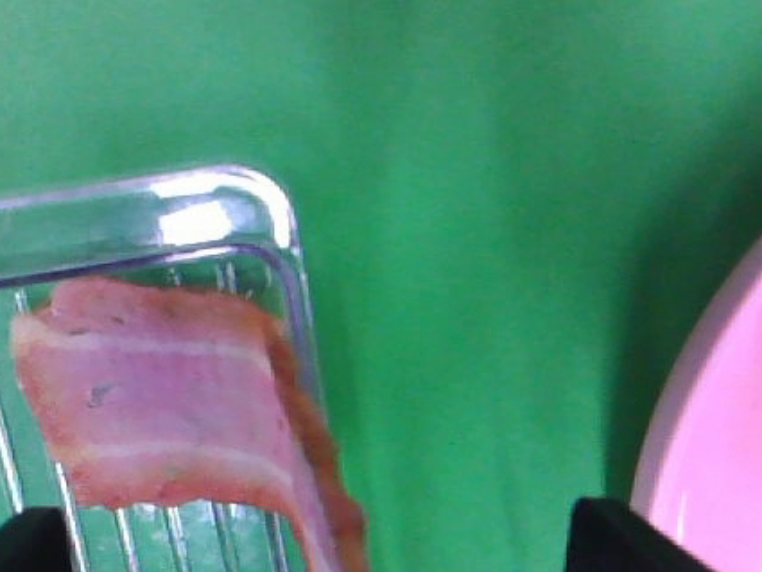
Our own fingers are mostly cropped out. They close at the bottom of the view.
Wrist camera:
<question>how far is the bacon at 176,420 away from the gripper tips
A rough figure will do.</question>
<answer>I'd put it at 7cm.</answer>
